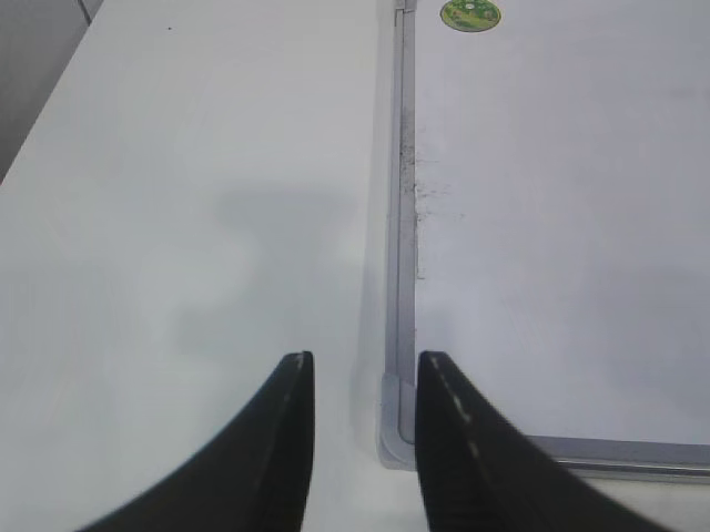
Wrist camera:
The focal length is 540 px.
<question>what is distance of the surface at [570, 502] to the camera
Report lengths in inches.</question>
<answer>2.6 inches.</answer>
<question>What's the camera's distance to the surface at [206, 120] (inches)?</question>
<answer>18.0 inches.</answer>
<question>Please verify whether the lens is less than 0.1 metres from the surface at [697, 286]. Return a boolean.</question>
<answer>False</answer>
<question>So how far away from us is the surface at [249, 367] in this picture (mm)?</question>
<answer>330 millimetres.</answer>
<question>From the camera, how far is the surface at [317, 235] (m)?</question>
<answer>0.385 metres.</answer>
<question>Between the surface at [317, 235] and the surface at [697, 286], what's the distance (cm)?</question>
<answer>24.7 centimetres.</answer>
